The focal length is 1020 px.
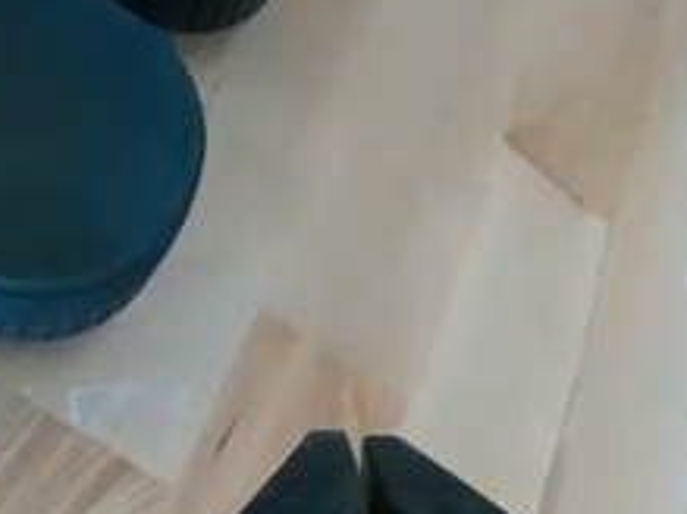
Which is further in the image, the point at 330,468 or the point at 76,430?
the point at 76,430

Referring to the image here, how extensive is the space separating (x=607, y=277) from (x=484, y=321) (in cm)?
5.3

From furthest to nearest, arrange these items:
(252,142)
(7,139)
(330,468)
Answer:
(252,142)
(7,139)
(330,468)

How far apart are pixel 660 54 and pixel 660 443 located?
14.9cm

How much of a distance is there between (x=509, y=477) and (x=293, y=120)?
109 millimetres

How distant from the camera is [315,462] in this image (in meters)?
0.10

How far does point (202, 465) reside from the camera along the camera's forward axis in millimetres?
221

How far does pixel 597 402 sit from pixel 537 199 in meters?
0.06

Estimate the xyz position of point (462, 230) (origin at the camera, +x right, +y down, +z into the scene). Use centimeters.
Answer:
(3.3, -0.7, 28.9)

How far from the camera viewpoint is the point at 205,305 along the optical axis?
0.776 ft

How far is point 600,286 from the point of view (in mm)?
309

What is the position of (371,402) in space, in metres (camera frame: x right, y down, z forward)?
(0.006, 0.036, 0.251)

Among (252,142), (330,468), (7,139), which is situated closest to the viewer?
(330,468)

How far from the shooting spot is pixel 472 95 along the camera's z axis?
313mm

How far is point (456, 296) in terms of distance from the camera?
0.916 feet

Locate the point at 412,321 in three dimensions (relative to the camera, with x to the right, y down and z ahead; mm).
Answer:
(17, 17, 268)

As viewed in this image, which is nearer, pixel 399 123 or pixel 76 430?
pixel 76 430

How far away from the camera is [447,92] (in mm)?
308

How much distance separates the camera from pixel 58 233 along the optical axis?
0.641ft

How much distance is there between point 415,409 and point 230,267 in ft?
0.19

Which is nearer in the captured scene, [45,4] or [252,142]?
[45,4]

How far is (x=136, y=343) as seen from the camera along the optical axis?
0.22 metres

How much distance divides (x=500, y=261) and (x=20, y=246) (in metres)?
0.15
